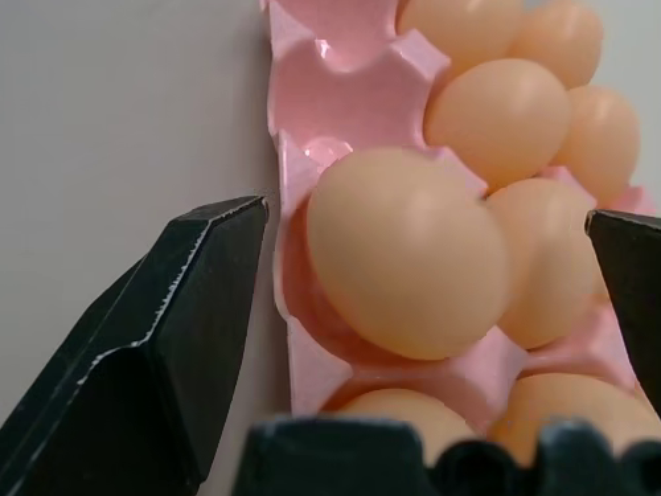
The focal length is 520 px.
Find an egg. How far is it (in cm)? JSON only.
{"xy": [406, 248], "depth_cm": 10.2}
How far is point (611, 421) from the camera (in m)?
0.115
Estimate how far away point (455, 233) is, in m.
0.106
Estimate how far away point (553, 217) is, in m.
0.133
